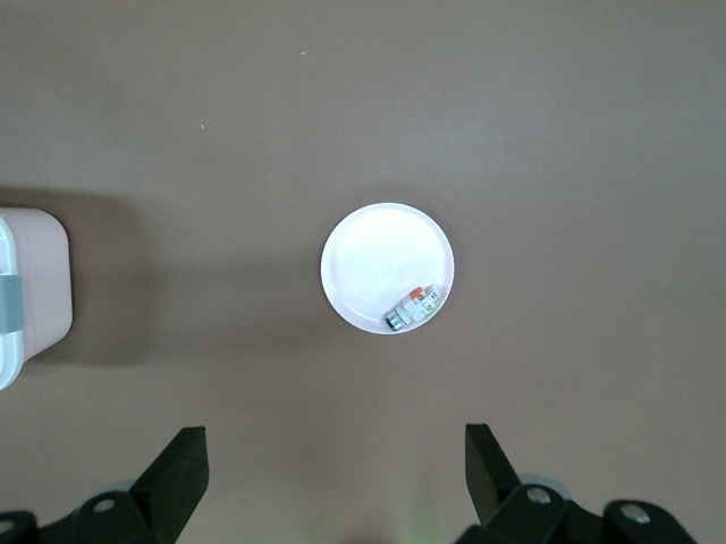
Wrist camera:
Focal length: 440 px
<question>Estimate how far the spot at pixel (259,414) lies from the pale pink plate located at (374,266) in the physical scene.</question>
<answer>About 28.8 cm.</answer>
<question>Compute the depth of the pale pink plate located at (374,266) in camera coordinates.</question>
<answer>About 62.0 cm.</answer>
<question>So how far away from us is the spot at pixel (86,66) in this picture?</question>
<answer>About 58.6 cm.</answer>
<question>What distance separates the spot at pixel (605,384) from the camera?</question>
<answer>About 65.1 cm.</answer>
<question>Could you work out the distance between the spot at pixel (44,129) and the spot at pixel (605,384)?</question>
<answer>About 88.2 cm.</answer>
<question>distance from camera to the spot at pixel (259,414)?</question>
<answer>About 66.7 cm.</answer>
<question>distance camera the spot at pixel (44,129)</question>
<answer>About 60.0 cm.</answer>
